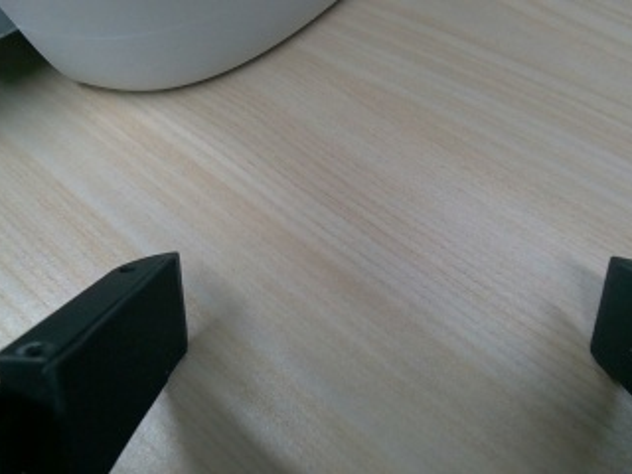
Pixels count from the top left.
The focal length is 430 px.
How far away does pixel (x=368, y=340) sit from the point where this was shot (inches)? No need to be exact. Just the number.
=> 4
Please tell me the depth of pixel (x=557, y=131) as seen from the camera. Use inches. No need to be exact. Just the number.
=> 5
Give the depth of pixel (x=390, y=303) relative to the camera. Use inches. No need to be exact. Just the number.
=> 4
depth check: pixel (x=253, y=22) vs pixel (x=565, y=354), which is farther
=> pixel (x=253, y=22)
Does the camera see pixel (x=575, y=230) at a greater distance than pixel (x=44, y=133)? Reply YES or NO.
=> NO
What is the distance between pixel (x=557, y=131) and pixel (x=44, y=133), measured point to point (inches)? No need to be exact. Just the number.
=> 6
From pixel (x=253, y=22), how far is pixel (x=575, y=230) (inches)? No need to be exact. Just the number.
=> 4
